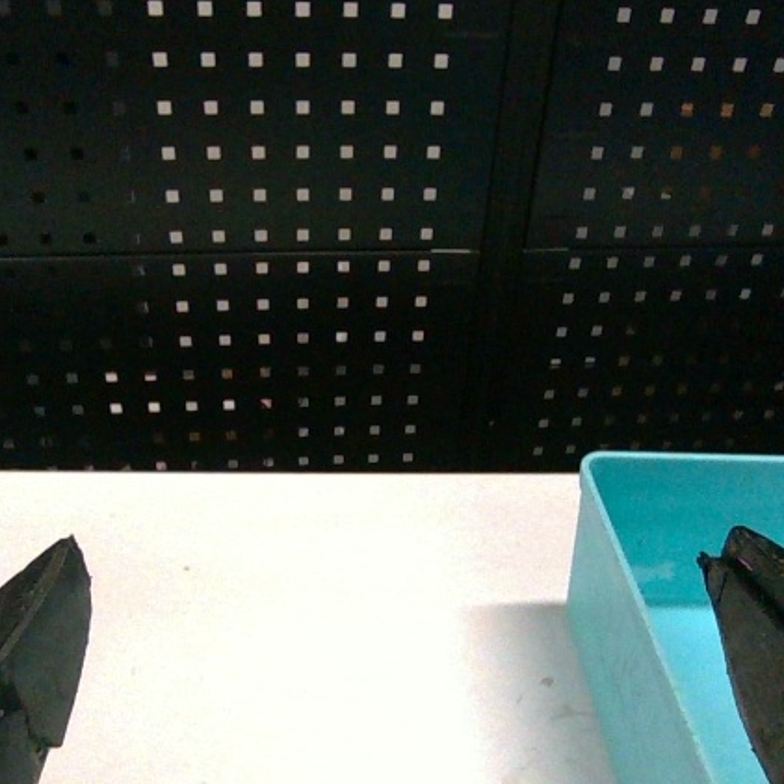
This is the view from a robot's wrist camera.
<question>Gripper-frame vertical error to the blue box?</question>
<answer>0.152 m down.</answer>
<question>sideways move needed to align with the blue box?</question>
<answer>0.104 m to the right.</answer>
<question>Let me know the depth of the blue box.</question>
<answer>Approximately 0.246 m.</answer>
